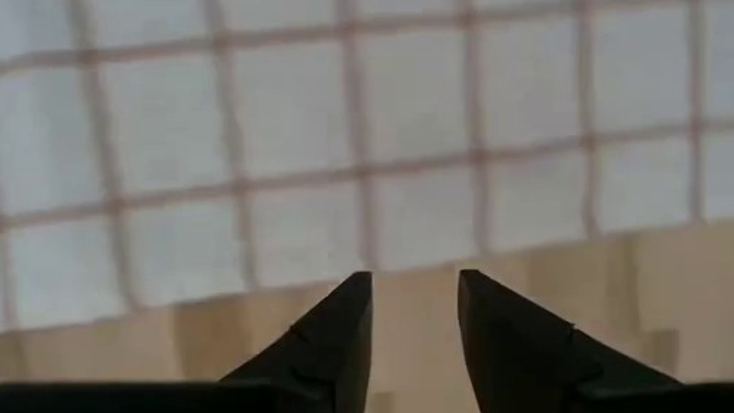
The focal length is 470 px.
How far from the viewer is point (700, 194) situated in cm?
23.5

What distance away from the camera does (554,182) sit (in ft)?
0.747

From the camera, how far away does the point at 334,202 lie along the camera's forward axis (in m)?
0.221

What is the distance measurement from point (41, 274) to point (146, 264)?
1.85 inches

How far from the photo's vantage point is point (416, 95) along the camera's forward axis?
0.705 feet

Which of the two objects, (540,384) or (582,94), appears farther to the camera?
(582,94)

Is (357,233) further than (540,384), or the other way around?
(357,233)

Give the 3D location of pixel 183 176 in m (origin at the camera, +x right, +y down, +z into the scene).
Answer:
(-0.083, -0.014, 0.212)

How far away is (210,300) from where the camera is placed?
0.225 metres

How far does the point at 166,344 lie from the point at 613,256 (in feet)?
0.755

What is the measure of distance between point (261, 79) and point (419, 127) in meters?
0.075

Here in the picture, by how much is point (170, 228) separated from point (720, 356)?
300mm

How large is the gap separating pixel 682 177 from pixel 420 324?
15.4 cm

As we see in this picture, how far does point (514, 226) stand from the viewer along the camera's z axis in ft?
0.755

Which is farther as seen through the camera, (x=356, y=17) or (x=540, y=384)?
(x=356, y=17)

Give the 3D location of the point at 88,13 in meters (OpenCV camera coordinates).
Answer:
(-0.117, -0.081, 0.198)

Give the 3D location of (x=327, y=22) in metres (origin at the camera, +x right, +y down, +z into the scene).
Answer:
(-0.017, -0.081, 0.207)

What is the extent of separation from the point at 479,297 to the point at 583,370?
30 millimetres

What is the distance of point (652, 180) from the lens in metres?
0.232

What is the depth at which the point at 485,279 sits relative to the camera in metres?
0.101

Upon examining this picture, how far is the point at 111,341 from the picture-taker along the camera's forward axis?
225mm
